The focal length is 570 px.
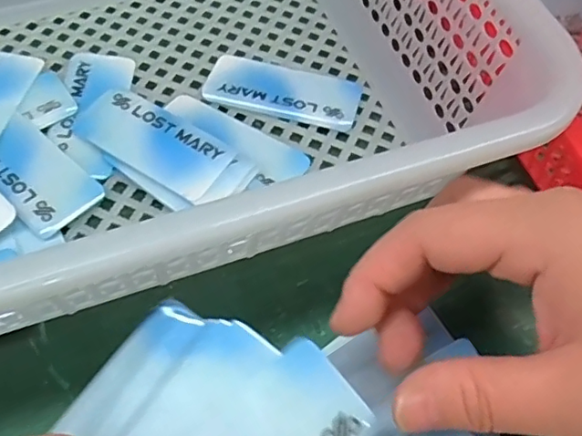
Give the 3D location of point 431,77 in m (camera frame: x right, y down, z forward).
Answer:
(0.072, -0.072, 0.294)

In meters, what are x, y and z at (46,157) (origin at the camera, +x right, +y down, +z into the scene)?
(-0.118, -0.029, 0.277)

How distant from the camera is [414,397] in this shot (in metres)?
0.17

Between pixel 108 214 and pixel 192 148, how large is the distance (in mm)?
50

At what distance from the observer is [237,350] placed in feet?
0.53

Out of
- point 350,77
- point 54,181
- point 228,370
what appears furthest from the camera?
point 350,77

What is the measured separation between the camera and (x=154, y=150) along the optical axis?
10.97 inches

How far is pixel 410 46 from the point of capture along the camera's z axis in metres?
0.30

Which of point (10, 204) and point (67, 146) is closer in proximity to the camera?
point (10, 204)

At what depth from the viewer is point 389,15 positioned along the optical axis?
12.46 inches

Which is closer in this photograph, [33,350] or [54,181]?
[33,350]

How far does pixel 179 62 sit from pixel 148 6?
0.05m

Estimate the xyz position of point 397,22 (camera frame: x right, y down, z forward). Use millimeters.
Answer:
(58, -106, 312)

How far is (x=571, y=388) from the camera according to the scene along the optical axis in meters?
0.15

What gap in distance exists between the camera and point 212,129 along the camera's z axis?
0.945 feet

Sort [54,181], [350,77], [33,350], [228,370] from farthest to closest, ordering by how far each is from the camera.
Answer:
[350,77] > [54,181] > [33,350] > [228,370]

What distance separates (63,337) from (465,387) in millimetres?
161

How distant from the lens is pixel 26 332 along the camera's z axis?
0.777 ft

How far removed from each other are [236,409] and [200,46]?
0.762 ft

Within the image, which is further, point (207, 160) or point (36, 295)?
point (207, 160)

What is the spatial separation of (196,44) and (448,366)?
0.783ft

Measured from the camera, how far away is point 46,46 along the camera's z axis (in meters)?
0.33

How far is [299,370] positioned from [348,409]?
0.058 feet
